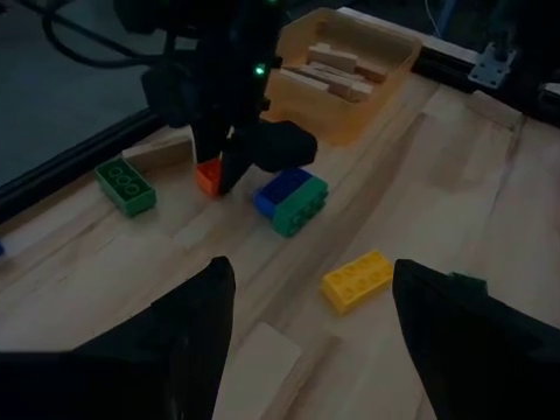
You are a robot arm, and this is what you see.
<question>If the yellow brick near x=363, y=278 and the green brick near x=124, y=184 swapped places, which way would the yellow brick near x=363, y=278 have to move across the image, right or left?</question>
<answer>Left</answer>
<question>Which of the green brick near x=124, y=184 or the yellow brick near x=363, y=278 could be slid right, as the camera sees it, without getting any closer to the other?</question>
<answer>The yellow brick</answer>
